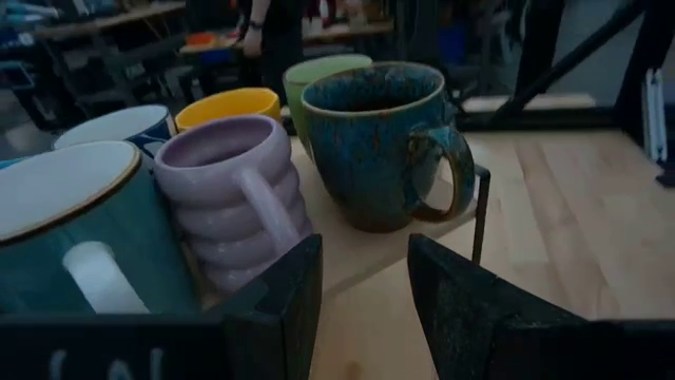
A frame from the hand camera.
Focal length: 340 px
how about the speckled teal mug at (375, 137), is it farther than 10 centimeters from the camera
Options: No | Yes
Yes
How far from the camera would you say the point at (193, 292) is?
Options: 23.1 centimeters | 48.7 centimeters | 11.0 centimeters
23.1 centimeters
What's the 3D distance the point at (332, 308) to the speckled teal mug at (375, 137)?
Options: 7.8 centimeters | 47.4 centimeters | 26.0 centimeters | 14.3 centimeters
26.0 centimeters
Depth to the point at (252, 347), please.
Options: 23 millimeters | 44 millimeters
44 millimeters
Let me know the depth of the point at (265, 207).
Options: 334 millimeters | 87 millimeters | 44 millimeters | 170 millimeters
170 millimeters
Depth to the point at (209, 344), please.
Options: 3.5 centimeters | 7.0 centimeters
3.5 centimeters
